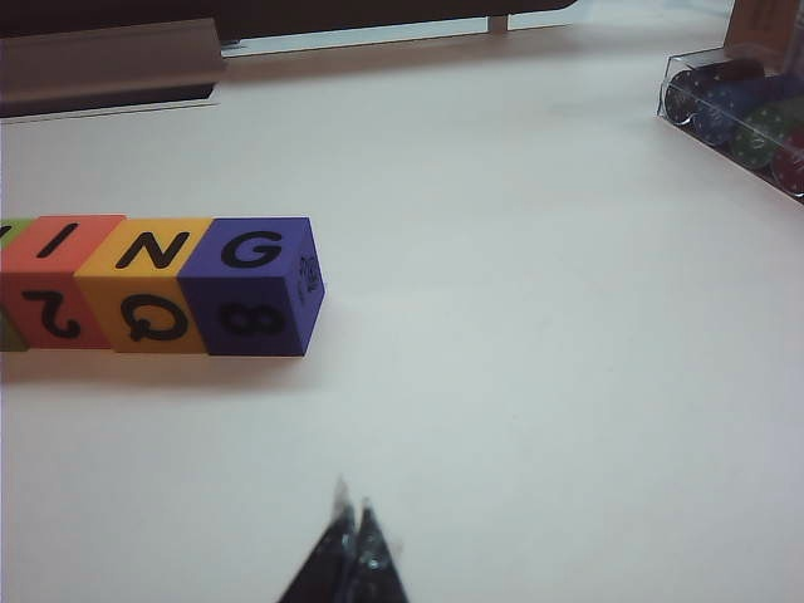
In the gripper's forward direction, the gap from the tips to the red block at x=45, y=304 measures 19.1 centimeters.
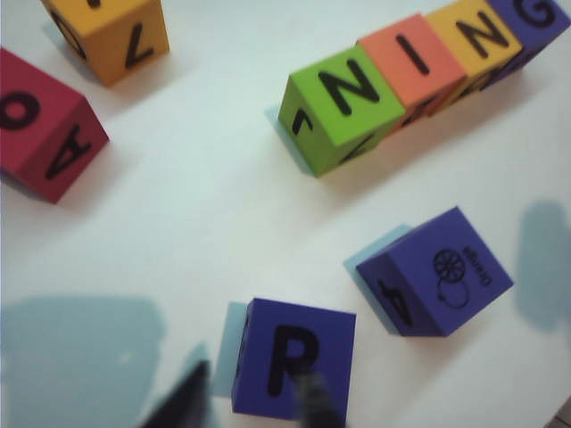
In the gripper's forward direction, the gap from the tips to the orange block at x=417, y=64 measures 19.6 centimeters.
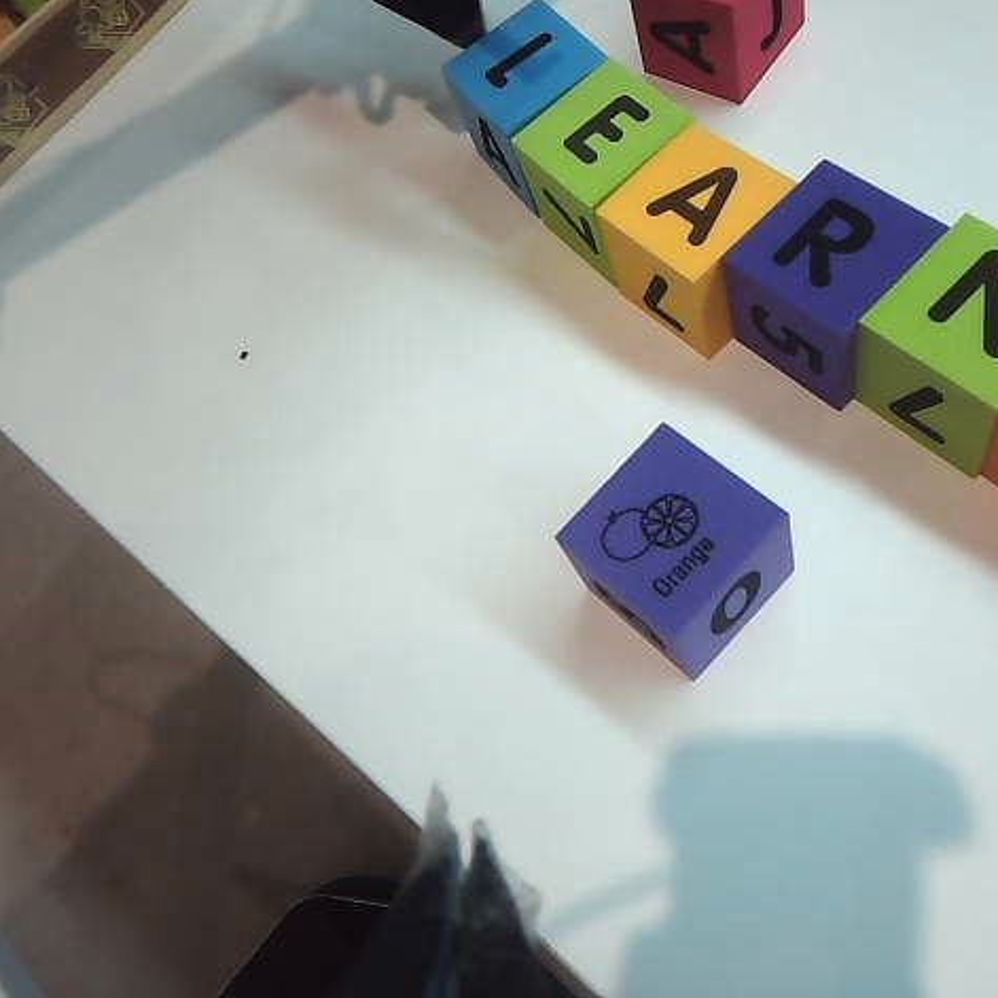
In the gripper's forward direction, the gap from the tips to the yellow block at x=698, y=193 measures 28.3 centimeters.
